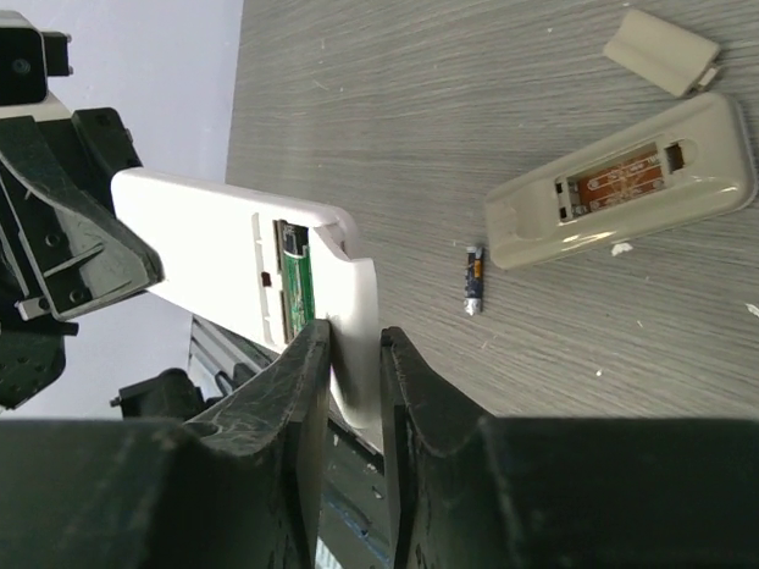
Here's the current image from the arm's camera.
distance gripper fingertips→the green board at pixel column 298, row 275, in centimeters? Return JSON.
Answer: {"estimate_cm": 2.8}
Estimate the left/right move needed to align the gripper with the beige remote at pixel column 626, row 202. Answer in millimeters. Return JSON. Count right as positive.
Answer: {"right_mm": 118}
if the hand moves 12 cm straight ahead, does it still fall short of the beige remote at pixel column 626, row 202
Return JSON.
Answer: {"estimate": false}
